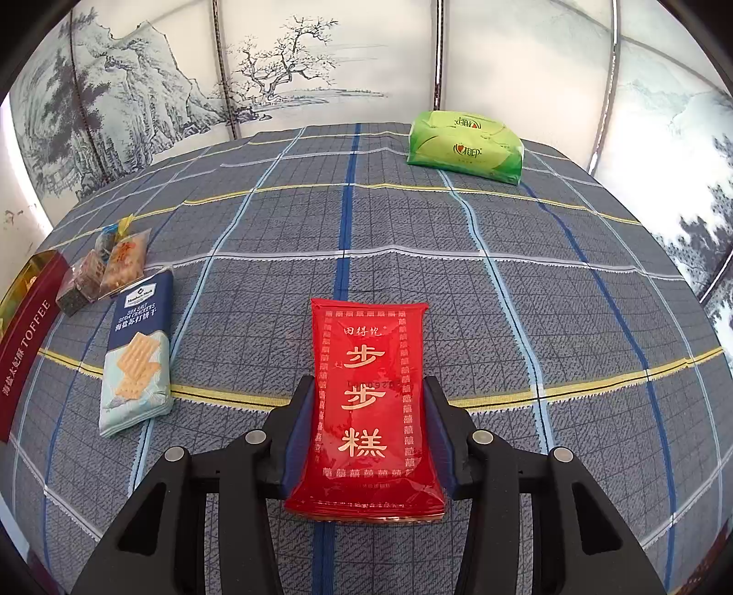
Q1. So how far away from us is the spot at (144, 453) in this picture in centimeters? Just the number.
A1. 10.1

Q2. So how far away from us is the spot at (474, 382) in this picture in centimeters? Just the number.
A2. 13.0

Q3. So how far away from us is the spot at (276, 391) in this picture in centimeters? Just the number.
A3. 12.9

Q4. So how far away from us is the spot at (441, 213) in this picture in centimeters? Just the number.
A4. 22.7

Q5. So how far away from us is the spot at (493, 86) in this picture in centimeters? Just the number.
A5. 44.1

